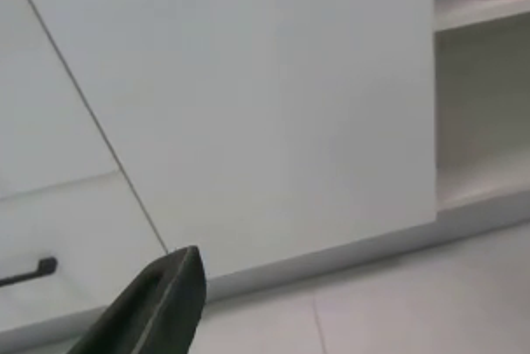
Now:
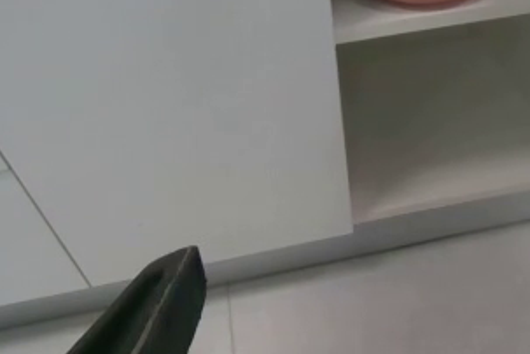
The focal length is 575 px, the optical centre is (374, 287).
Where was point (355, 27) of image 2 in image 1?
[452, 14]
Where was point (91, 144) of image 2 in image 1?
[200, 141]
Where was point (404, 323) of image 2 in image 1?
[489, 308]
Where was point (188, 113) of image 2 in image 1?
[292, 106]
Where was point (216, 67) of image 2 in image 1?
[322, 59]
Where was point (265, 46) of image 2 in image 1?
[369, 36]
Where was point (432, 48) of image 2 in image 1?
[489, 39]
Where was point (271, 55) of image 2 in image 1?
[375, 45]
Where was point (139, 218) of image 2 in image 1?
[237, 213]
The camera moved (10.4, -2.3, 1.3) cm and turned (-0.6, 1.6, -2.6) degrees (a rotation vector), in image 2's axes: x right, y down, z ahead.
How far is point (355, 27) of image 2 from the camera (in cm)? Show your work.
Match in image 1: (452, 14)
Lens distortion: small
With the camera's turn undone = (452, 14) rotated by (0.6, -1.6, 2.6) degrees = (448, 11)
Shift in x = 448 - 355 = 93 px
Pixels from centre = 448 - 374 = 74 px
Depth = (focal length · move right - pixels from centre · move ahead) / shift = (575 · 10.4 - 74 · 1.3) / 93 = (5980 - 96.2) / 93 = 5883.8 / 93 = 63.3 cm
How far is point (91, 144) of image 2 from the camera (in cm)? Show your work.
Match in image 1: (200, 141)
Lens distortion: small
With the camera's turn undone = (200, 141) rotated by (0.6, -1.6, 2.6) degrees = (189, 125)
Shift in x = 189 - 91 = 98 px
Pixels from centre = 189 - 374 = -185 px
Depth = (focal length · move right - pixels from centre · move ahead) / shift = (575 · 10.4 - (-185) · 1.3) / 98 = (5980 - (-240.5)) / 98 = 6220.5 / 98 = 63.5 cm
